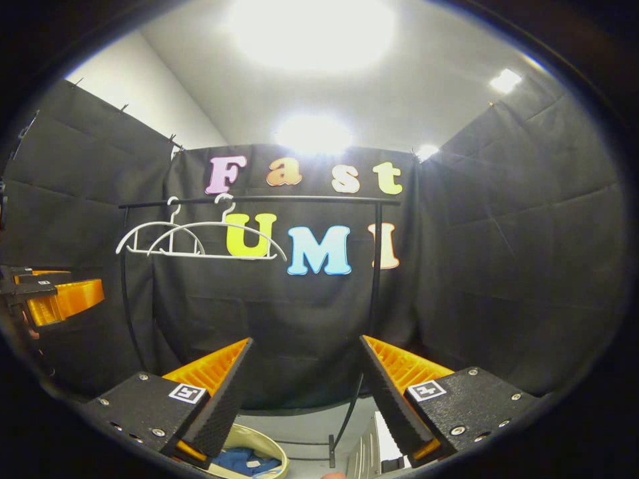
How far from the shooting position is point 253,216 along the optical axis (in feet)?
3.647

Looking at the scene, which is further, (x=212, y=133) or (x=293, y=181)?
(x=212, y=133)

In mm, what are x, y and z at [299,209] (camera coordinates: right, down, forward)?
(-104, -180, 1126)

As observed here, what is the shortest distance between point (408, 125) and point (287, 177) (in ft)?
7.158

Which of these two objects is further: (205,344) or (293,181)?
(293,181)

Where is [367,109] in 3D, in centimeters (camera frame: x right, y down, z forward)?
(61.7, -180.3, 210.6)

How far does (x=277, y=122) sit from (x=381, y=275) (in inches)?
103.25

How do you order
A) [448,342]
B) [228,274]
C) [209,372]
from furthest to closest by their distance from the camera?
[228,274] > [448,342] > [209,372]

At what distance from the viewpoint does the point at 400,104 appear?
1.907 m

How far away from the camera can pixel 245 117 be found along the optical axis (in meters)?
2.270

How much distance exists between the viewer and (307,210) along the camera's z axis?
1.125 meters

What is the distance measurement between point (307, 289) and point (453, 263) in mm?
683

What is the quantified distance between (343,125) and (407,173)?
181.5 cm

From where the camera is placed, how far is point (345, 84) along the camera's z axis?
1709 mm

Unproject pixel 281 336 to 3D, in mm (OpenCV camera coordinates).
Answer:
(-172, 523, 901)

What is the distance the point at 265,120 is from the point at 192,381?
10.061ft

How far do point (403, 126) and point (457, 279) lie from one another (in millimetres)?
2529

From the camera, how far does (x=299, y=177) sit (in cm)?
118.4

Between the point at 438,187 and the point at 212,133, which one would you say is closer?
the point at 438,187

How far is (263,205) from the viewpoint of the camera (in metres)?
1.129

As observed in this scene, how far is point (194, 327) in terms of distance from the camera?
0.846 metres

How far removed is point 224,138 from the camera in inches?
105.98

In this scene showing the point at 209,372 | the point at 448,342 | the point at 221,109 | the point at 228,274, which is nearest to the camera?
the point at 209,372
